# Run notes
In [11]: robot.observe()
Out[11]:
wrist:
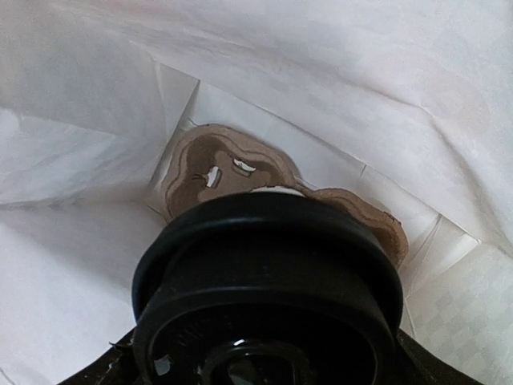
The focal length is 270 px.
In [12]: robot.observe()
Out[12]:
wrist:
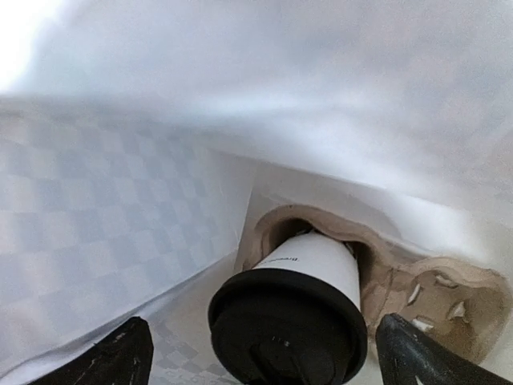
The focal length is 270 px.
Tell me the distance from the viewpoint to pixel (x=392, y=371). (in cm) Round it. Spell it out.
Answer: eight centimetres
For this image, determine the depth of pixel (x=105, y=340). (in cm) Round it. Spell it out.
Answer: seven centimetres
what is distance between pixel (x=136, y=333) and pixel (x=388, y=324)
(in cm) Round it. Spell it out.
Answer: nine centimetres
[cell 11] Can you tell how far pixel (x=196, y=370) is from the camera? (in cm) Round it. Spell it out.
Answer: six centimetres
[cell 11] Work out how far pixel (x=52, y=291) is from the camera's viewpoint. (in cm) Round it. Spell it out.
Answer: twenty-two centimetres
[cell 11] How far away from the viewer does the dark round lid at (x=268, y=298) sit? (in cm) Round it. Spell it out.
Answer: five centimetres
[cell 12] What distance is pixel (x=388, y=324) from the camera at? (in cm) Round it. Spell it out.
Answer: eight centimetres
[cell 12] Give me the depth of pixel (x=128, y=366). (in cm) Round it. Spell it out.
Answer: seven centimetres
